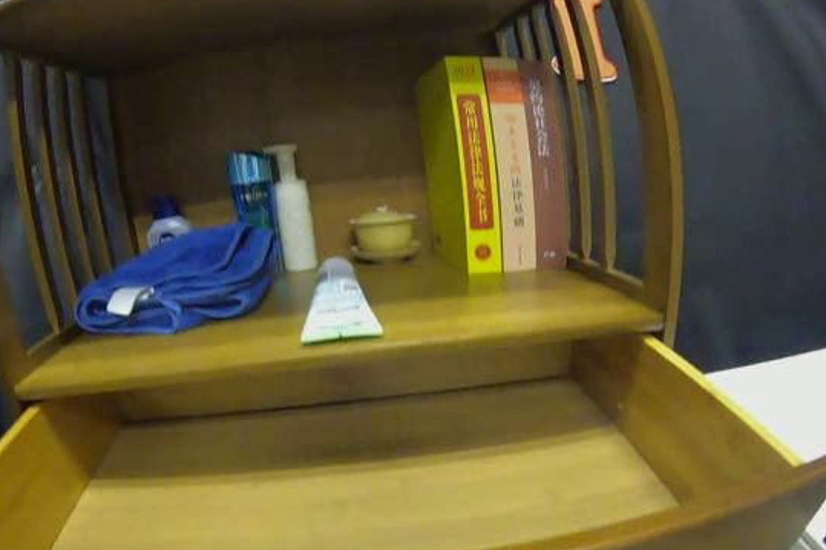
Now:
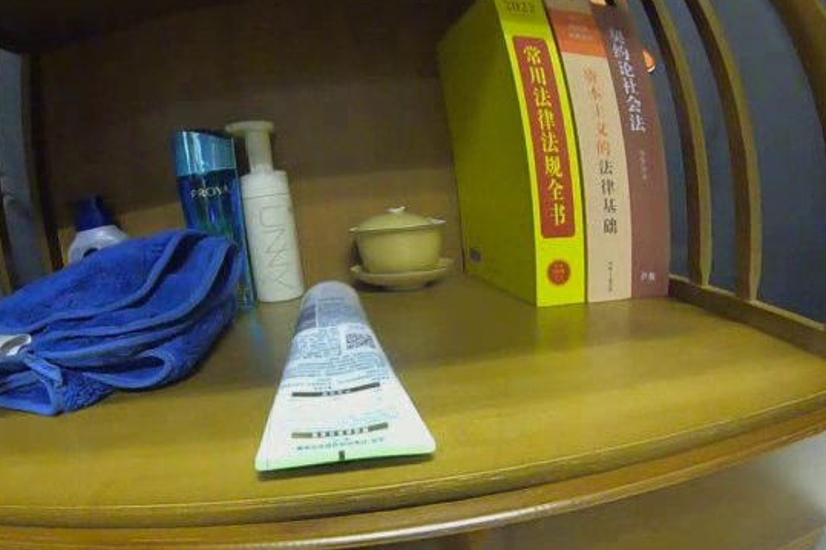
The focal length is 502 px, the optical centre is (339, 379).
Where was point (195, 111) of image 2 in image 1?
[238, 131]
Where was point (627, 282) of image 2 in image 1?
[532, 258]
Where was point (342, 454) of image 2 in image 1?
[340, 335]
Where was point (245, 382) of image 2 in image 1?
[285, 313]
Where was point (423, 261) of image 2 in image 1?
[400, 243]
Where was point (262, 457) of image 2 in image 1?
[304, 337]
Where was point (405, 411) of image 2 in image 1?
[370, 318]
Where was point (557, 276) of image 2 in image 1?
[481, 254]
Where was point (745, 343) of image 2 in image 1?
[595, 295]
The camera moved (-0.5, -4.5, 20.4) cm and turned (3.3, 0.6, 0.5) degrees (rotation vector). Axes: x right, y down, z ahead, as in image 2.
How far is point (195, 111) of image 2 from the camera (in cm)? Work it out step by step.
In image 1: (238, 131)
Lens distortion: too large to triangulate
Depth ~ 40.7 cm
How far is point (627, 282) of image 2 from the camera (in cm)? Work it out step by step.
In image 1: (532, 258)
Lens distortion: too large to triangulate
Depth ~ 32.4 cm
